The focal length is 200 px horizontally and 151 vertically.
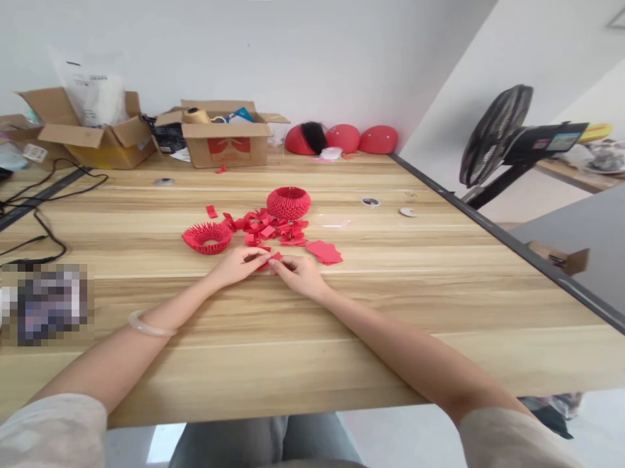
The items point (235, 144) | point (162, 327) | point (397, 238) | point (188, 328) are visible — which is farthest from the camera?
point (235, 144)

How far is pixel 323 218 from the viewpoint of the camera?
52.7 cm

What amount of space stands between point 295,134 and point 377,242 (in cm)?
67.9

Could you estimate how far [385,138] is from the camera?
92.6cm

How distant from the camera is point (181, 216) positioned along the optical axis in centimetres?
44.9

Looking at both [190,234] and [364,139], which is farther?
[364,139]

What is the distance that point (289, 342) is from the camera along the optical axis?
28.3 cm

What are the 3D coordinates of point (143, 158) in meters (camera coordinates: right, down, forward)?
(-0.620, -0.370, 0.656)

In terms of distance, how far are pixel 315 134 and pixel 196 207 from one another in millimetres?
621

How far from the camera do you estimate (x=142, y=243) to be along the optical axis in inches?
14.53

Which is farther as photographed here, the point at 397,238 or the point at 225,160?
the point at 225,160

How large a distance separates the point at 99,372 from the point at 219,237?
293 mm

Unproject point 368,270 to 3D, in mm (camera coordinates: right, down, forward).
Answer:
(106, 97, 421)

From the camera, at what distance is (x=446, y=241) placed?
0.54 m

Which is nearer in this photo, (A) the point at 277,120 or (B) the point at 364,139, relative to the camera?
(A) the point at 277,120

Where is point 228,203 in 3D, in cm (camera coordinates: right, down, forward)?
(-22.7, -11.1, 51.7)

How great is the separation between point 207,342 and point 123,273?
236 mm

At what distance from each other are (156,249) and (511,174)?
1226mm

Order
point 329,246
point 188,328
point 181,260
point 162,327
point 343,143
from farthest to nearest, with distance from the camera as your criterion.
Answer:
point 343,143
point 329,246
point 181,260
point 188,328
point 162,327

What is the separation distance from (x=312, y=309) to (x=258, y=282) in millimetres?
108

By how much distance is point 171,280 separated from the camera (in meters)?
0.32

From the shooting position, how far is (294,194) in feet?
1.49

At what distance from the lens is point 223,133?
21.54 inches
